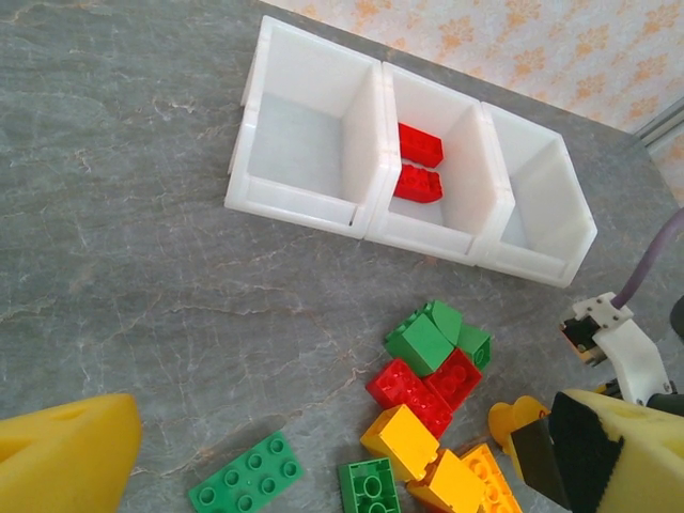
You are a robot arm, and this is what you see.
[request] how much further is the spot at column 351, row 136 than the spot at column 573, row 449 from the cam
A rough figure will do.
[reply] About 0.34 m.
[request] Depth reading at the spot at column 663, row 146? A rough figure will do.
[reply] Around 0.81 m.
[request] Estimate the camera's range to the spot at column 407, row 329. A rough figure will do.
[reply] The camera is 0.34 m from the spot at column 407, row 329.
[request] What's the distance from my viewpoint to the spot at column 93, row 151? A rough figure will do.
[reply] I'd say 0.33 m.
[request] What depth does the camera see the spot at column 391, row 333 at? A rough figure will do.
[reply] Its depth is about 0.35 m.
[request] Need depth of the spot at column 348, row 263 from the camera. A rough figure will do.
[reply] It's roughly 0.38 m from the lens.
